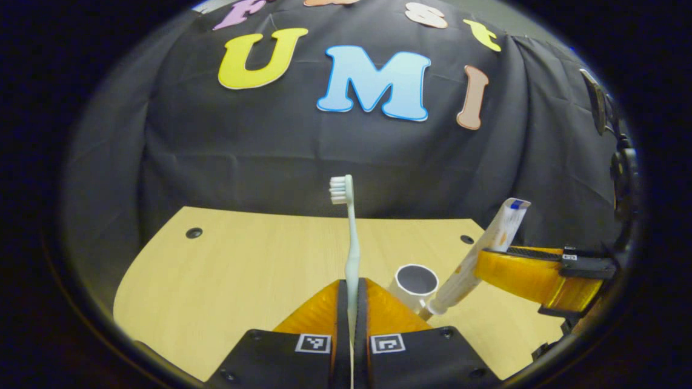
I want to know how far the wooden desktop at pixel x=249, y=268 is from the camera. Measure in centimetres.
Close to 40.9 cm.
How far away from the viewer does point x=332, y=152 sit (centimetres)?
Depth: 66.2 cm.
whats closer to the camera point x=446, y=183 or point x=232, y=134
Point x=232, y=134.
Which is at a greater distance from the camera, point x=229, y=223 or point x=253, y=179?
Probably point x=253, y=179.
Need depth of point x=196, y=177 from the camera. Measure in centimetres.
Point x=196, y=177 sits about 64.2 cm away.
